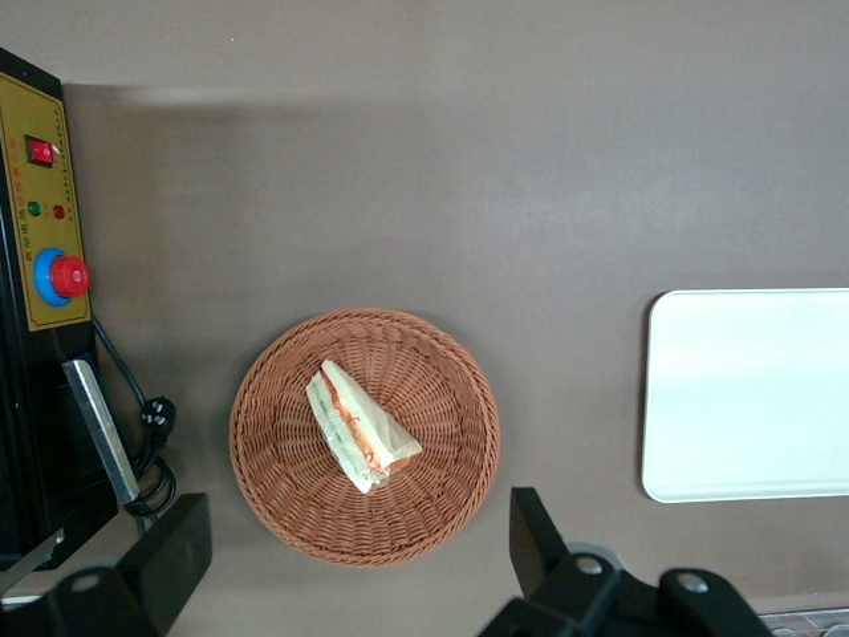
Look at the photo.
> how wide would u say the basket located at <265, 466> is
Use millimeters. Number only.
292
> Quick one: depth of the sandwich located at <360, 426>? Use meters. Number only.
0.514
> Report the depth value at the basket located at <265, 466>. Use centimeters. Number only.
58.3
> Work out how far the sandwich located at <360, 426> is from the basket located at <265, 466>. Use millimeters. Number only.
148
